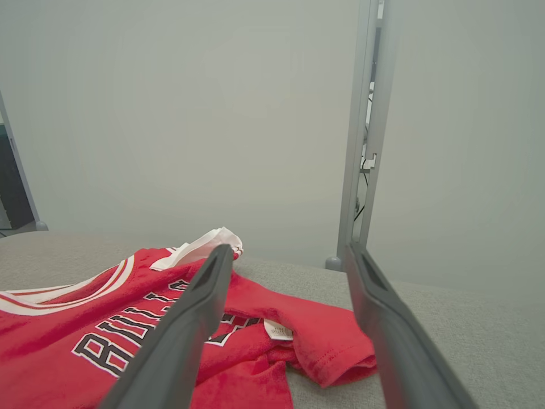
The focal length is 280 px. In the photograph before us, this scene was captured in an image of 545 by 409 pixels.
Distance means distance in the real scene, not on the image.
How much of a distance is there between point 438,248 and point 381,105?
0.34 metres

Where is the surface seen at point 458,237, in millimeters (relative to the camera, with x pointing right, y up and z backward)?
(410, -73, -592)

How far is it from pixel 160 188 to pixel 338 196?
46.9 cm

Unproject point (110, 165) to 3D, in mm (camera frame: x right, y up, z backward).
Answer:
(-441, 107, -789)

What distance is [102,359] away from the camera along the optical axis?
23.0cm

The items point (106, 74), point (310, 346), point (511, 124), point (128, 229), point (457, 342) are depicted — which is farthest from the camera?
point (128, 229)

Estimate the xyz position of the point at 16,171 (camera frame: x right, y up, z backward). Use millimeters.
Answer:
(-1310, 167, -1459)

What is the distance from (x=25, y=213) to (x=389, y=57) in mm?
1853

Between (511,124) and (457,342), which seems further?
(511,124)

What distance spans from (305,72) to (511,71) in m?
0.38

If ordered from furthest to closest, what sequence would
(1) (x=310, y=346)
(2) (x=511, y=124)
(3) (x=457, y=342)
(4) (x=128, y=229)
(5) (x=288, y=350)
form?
(4) (x=128, y=229), (2) (x=511, y=124), (3) (x=457, y=342), (5) (x=288, y=350), (1) (x=310, y=346)

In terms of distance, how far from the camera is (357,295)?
0.275 feet

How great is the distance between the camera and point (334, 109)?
596 mm

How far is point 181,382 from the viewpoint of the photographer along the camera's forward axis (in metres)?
0.06

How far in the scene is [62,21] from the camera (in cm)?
70.1

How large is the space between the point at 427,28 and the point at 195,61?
1.543ft

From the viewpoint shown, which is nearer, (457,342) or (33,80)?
(457,342)

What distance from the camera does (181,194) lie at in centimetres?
75.7

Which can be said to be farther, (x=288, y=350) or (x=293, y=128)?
(x=293, y=128)

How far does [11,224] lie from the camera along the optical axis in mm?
1408

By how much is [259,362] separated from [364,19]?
60.2cm

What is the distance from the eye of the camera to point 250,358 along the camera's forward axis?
210 millimetres

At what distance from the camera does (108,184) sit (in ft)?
2.66
